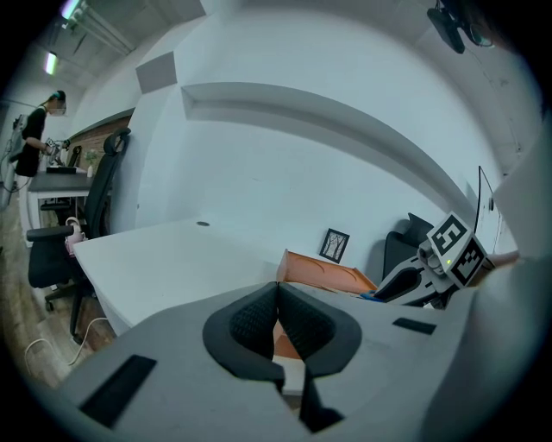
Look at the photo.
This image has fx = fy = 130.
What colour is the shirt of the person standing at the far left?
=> black
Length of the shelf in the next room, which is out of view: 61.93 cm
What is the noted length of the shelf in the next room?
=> The shelf's noted length is 61.93 cm.
Point (198, 148) or the box at (323, 275): which one is nearer the camera?
=> box at (323, 275)
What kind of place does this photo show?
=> It shows an indoor office or lab space with white walls and desks.
Give an estimate of the distance between point (196, 233) and the box at (323, 275). Measure in millimetres. Just the number.
=> 557
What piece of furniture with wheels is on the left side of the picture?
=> an office chair
